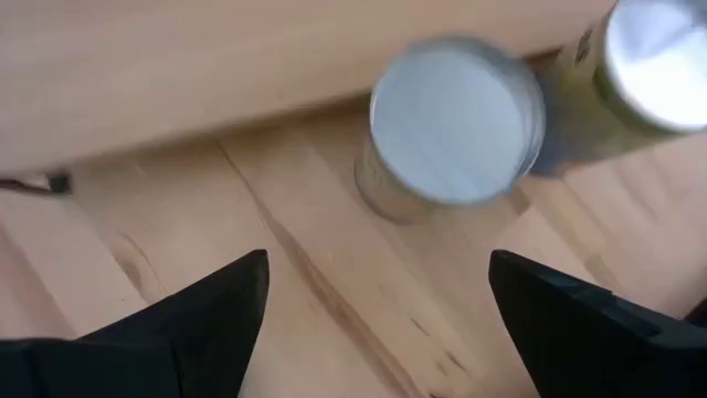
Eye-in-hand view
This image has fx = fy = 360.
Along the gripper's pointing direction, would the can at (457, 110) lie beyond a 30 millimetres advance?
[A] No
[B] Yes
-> B
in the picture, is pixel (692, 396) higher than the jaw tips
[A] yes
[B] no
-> B
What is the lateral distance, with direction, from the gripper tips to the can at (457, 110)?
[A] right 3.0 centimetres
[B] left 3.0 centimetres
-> A
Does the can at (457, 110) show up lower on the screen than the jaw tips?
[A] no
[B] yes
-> A
